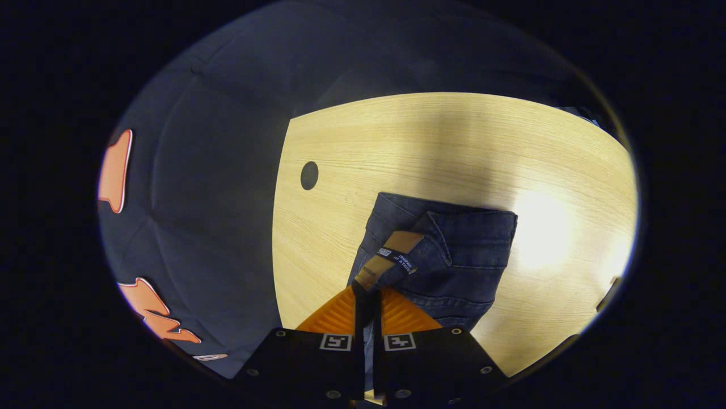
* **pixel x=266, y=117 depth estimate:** 31.1cm
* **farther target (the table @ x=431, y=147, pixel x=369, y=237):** pixel x=369, y=237
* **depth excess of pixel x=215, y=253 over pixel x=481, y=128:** 14.8cm
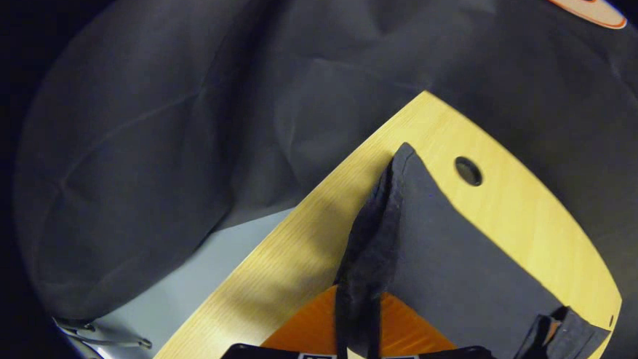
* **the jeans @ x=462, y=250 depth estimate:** 20.0cm
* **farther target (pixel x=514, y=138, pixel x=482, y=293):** pixel x=514, y=138
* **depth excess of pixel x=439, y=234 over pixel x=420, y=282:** 3.5cm
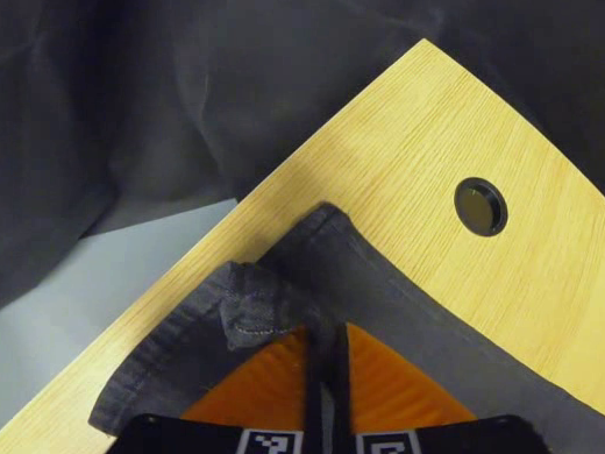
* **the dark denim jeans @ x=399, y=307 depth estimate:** 24.4cm
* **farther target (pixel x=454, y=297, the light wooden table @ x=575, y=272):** the light wooden table @ x=575, y=272
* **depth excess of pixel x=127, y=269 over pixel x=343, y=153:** 66.7cm
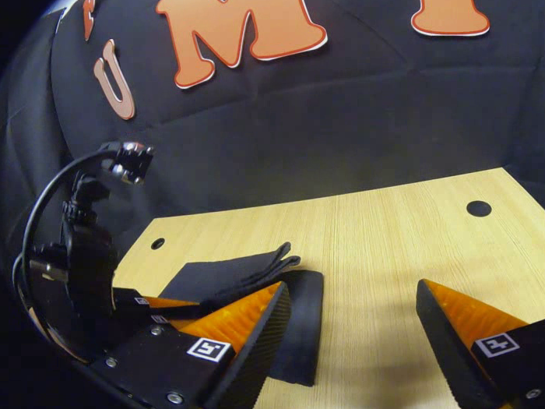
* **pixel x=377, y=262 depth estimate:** 40.8cm
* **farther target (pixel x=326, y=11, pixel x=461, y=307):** pixel x=326, y=11
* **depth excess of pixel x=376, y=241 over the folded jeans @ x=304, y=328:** 11.2cm
